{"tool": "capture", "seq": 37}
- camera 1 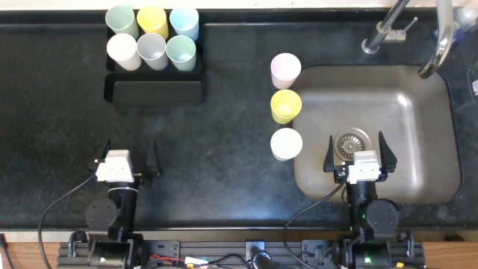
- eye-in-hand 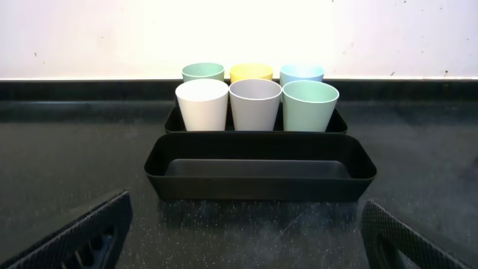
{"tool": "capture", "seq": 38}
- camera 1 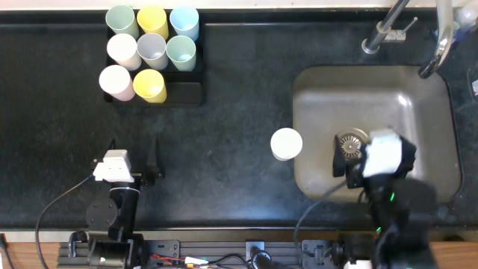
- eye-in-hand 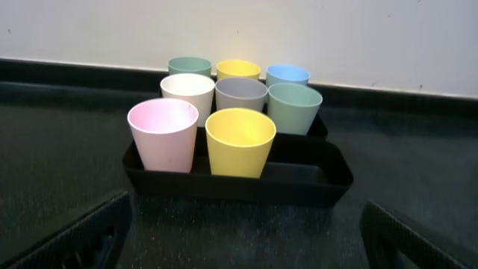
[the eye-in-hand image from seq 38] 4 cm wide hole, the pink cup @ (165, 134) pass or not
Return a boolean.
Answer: False
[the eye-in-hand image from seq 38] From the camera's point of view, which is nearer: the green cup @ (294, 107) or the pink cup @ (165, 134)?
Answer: Going with the pink cup.
